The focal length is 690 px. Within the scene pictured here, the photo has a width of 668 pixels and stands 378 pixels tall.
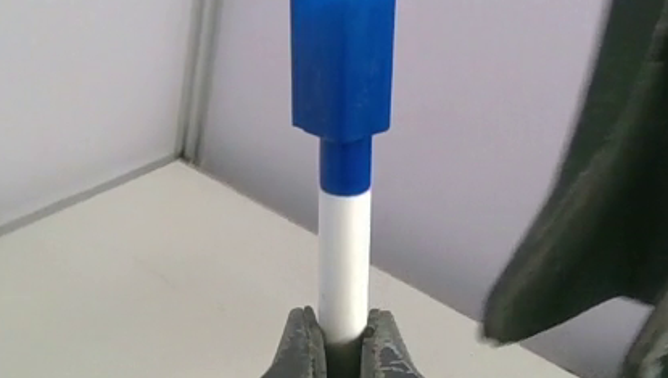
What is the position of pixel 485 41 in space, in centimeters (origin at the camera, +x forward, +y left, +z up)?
(81.9, -17.8, 17.2)

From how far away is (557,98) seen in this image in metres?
0.798

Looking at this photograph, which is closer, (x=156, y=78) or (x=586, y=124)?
(x=586, y=124)

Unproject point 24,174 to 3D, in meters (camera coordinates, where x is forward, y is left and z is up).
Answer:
(0.848, 0.373, 0.016)

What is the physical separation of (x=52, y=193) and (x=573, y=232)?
836 mm

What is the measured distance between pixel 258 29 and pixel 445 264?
41.1cm

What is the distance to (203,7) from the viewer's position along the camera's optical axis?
0.980m

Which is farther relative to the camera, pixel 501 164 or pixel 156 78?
pixel 156 78

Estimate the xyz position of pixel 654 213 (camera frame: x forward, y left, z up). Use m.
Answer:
(0.211, -0.100, -0.008)

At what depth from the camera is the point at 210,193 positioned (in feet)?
3.252

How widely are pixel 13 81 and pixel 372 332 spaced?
0.761 meters

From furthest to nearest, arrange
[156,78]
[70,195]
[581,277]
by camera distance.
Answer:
[156,78], [70,195], [581,277]

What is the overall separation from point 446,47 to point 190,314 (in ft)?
1.429

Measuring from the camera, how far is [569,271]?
0.595ft

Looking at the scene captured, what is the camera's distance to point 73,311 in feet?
2.415

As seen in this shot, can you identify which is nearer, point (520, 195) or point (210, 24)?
point (520, 195)

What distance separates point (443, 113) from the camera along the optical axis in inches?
34.40

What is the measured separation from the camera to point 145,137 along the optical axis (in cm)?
101.5

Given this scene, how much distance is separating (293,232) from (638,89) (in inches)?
30.52

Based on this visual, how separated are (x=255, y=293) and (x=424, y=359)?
21.5 cm

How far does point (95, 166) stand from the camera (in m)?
0.949

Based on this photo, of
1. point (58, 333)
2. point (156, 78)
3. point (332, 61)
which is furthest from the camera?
point (156, 78)

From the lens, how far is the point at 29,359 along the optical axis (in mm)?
666
